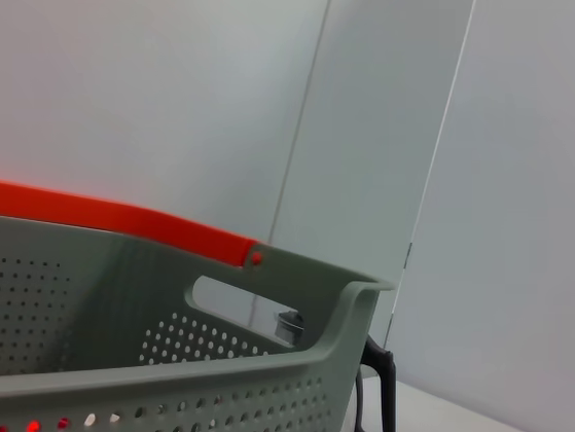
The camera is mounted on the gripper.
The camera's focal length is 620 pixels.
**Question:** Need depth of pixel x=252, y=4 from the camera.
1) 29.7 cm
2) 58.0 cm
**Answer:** 2

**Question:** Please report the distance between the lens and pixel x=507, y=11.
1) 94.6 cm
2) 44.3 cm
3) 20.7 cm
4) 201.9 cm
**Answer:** 1

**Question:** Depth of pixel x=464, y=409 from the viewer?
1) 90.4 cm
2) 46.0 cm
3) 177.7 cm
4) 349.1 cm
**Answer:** 1

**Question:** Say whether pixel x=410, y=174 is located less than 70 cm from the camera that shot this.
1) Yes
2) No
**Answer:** 2

